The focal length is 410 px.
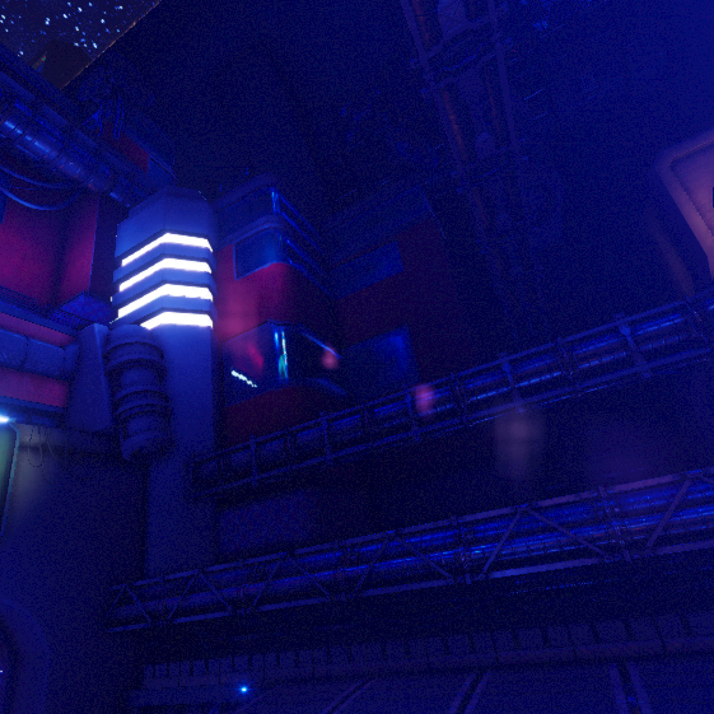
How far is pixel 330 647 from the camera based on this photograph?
1654 cm

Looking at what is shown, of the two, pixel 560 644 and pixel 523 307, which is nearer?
pixel 560 644

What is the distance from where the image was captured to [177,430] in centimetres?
2712

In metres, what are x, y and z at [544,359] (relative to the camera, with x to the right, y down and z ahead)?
(8.58, 0.15, 18.36)

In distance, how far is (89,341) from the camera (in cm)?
2620

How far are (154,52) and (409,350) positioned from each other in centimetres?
5490

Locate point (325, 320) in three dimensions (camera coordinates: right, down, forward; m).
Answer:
(-2.63, -3.03, 34.64)

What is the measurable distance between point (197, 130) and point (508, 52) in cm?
4401

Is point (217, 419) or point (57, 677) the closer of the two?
point (57, 677)

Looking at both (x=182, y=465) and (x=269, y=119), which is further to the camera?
(x=269, y=119)

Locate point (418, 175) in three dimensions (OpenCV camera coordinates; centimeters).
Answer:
(571, -1673, 3832)

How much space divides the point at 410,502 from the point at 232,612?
1408 centimetres

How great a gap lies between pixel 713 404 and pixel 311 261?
30022 millimetres

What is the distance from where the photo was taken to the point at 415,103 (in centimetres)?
5352

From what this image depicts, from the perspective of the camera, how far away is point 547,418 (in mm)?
34919

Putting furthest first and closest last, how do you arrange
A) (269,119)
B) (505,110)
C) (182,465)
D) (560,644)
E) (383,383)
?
(269,119)
(383,383)
(182,465)
(505,110)
(560,644)

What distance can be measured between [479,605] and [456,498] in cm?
1227

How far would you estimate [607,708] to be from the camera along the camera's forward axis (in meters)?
9.28

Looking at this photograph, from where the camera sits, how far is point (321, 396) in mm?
29452

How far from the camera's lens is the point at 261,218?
34329mm

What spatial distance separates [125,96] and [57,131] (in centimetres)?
1410

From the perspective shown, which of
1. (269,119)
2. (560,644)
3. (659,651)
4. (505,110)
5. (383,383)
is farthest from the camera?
(269,119)

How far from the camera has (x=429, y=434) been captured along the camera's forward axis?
65.3 ft
